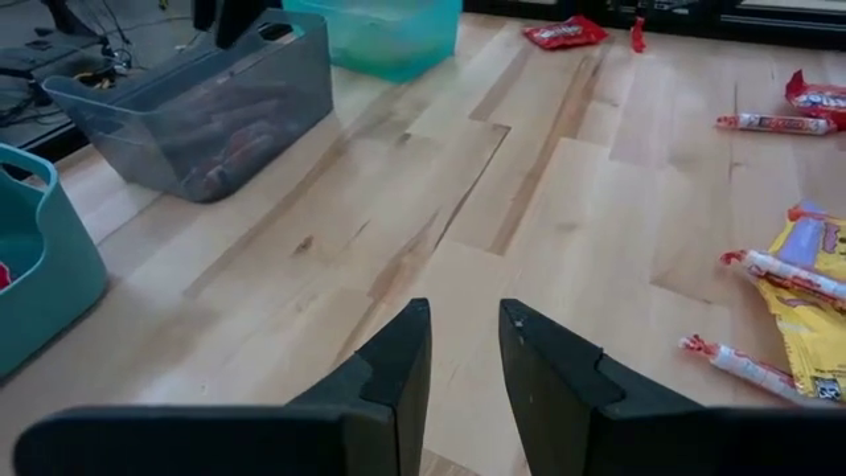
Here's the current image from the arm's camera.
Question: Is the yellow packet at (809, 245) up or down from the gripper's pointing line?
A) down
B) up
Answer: A

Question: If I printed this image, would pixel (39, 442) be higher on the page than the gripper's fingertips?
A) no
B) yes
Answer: A

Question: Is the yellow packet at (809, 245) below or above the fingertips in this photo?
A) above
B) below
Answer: A

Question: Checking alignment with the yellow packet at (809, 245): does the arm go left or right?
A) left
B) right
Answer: B

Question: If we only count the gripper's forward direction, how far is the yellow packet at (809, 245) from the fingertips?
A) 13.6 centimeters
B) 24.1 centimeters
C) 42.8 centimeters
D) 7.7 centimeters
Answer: A

